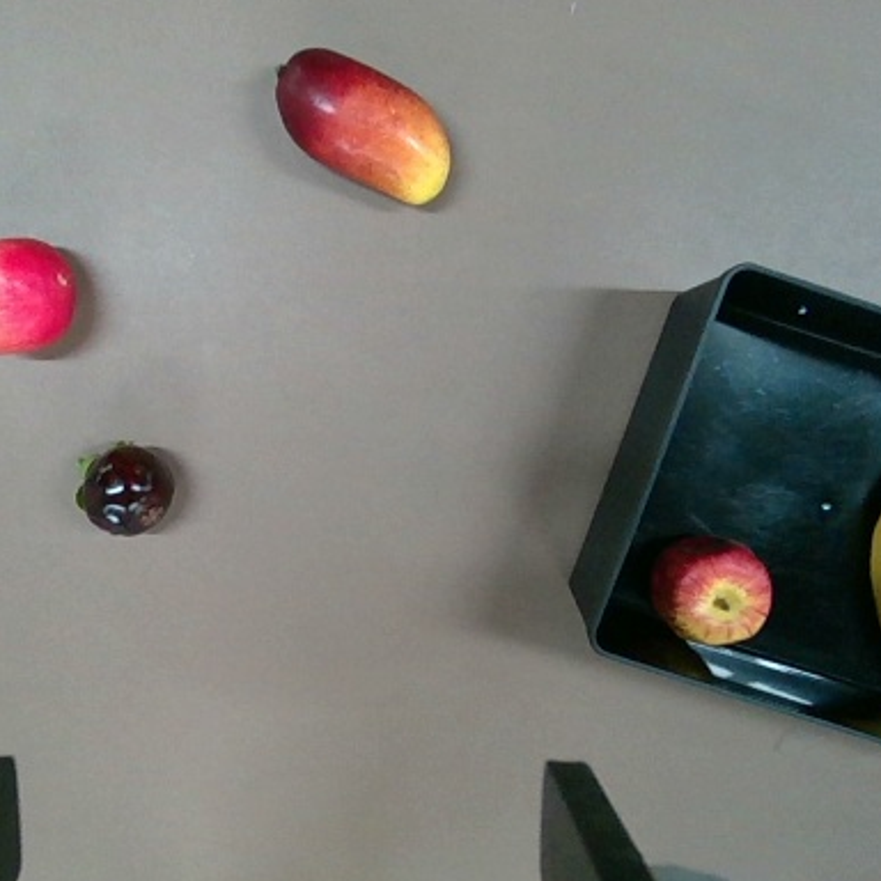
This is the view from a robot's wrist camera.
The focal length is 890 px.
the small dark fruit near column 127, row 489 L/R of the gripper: Left.
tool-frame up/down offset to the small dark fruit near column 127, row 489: Up: 1.4 cm.
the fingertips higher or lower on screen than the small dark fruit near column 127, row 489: Lower.
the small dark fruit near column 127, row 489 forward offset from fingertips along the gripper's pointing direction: 41.7 cm.
